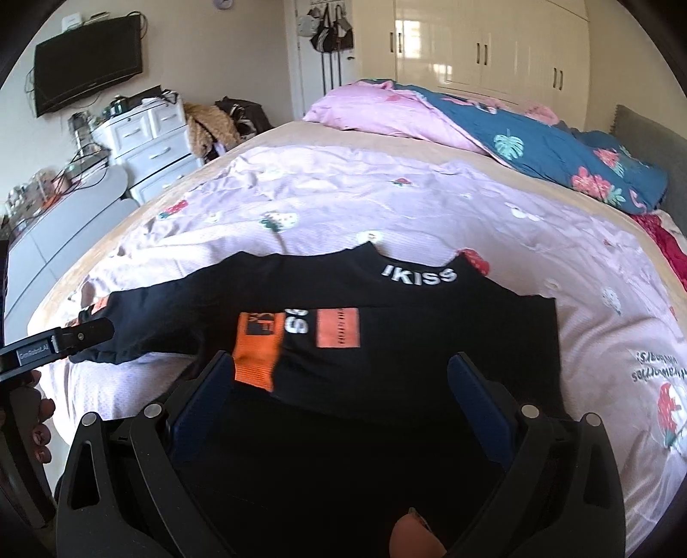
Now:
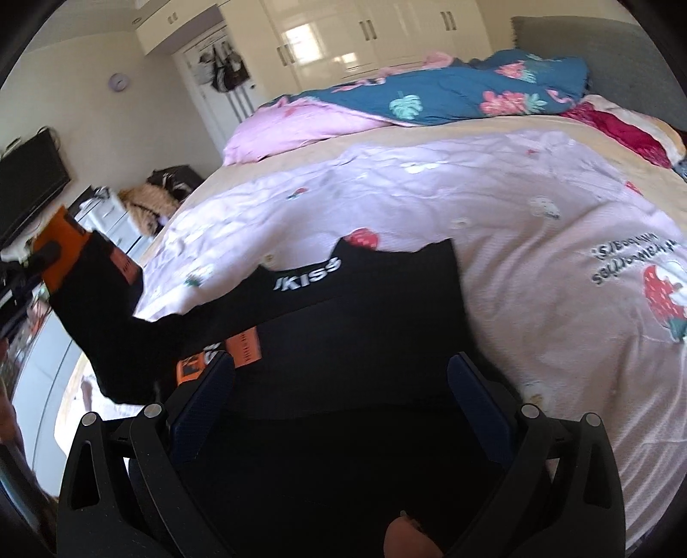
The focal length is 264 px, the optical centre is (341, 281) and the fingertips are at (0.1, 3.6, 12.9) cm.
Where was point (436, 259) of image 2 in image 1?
[540, 312]
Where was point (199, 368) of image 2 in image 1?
[271, 332]
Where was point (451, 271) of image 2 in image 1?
[552, 328]
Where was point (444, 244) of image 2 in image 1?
[549, 301]
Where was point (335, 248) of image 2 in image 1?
[453, 260]
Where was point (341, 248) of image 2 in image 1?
[458, 263]
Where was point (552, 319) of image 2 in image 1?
[604, 396]
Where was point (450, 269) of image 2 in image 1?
[552, 326]
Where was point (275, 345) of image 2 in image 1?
[375, 336]
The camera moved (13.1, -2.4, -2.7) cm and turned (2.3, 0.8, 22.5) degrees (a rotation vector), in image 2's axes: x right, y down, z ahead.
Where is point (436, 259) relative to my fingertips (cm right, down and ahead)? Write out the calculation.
Same point in image 1: (540, 312)
Lens distortion: too large to triangulate
Estimated depth ≈ 27.9 cm
Right of the camera ≈ 10.5 cm
Down from the camera ≈ -2.4 cm
From the fingertips = (right, down, depth) - fingertips = (10.5, -2.4, 27.9) - (0.1, 3.6, 12.9) = (10.4, -6.0, 15.0) cm
If I closed now, would that point be between the fingertips? no
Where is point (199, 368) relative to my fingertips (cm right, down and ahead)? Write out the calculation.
Same point in image 1: (271, 332)
Lens distortion: too large to triangulate
Estimated depth ≈ 28.1 cm
Right of the camera ≈ -17.7 cm
Down from the camera ≈ 10.8 cm
From the fingertips = (right, down, depth) - fingertips = (-17.7, 10.8, 28.1) - (0.1, 3.6, 12.9) = (-17.8, 7.2, 15.2) cm
If I closed now, would that point be between the fingertips? no
